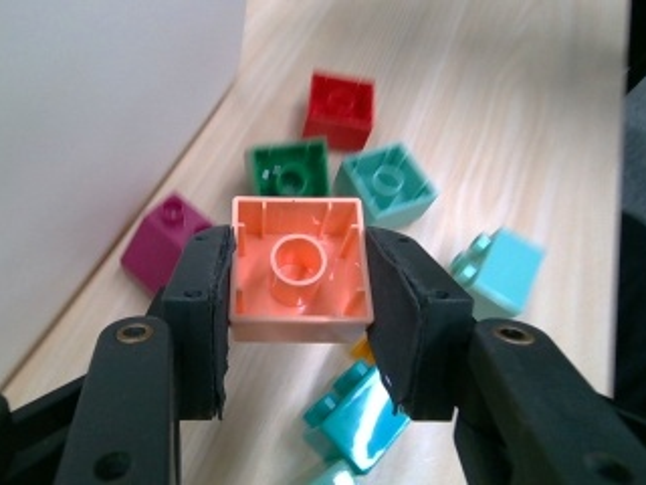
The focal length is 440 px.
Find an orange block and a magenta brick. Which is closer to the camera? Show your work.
Orange block: at (319, 302), depth ≈ 10.5 cm
Magenta brick: at (174, 221), depth ≈ 16.2 cm
Comparison: 10.5 < 16.2
Closer to the camera: orange block
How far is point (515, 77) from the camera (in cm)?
26.9
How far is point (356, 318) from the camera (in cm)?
9.4
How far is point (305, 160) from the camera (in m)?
0.187
